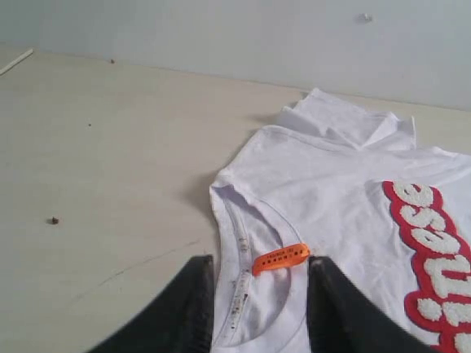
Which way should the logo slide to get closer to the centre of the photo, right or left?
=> left
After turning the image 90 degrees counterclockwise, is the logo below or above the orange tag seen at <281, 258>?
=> above
